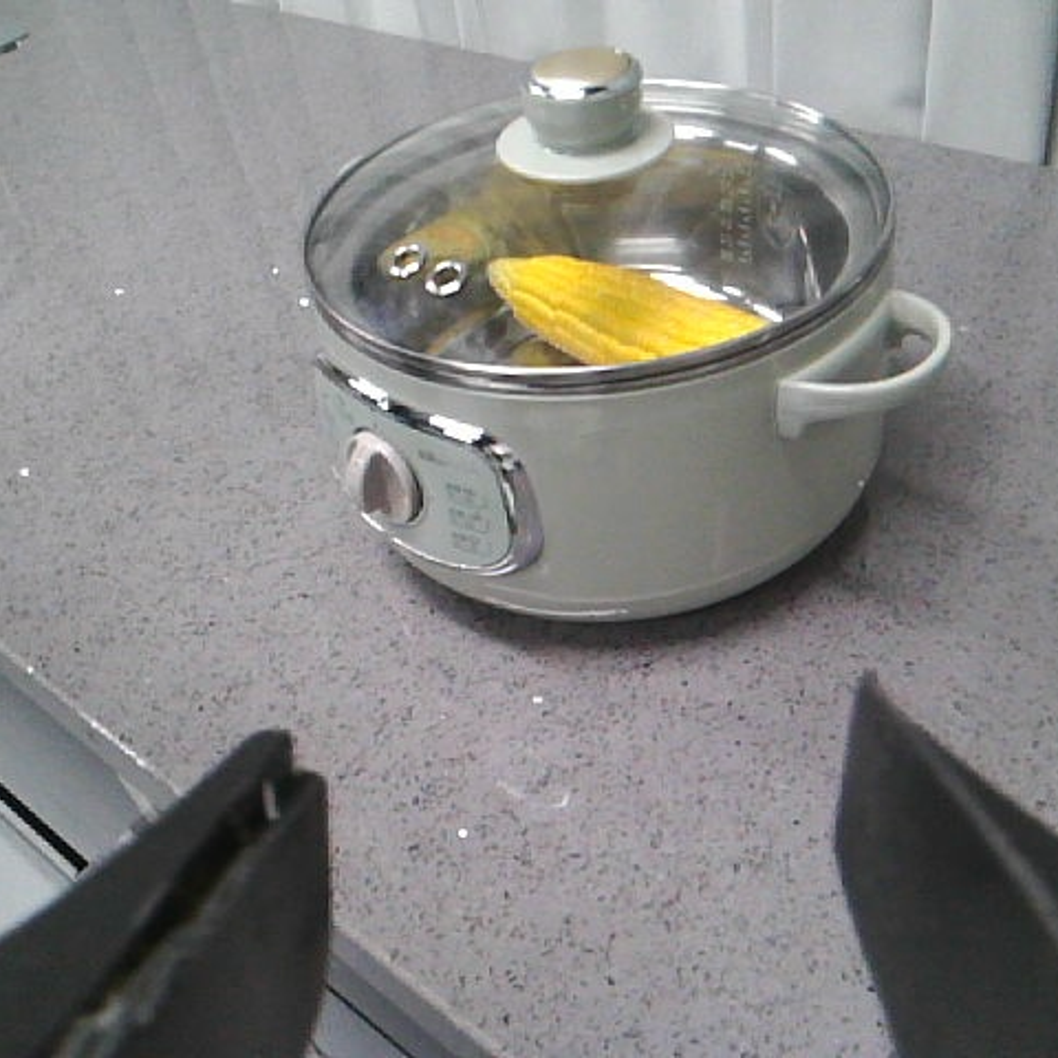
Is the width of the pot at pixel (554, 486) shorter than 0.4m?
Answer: yes
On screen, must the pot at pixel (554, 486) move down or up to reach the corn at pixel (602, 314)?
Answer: up
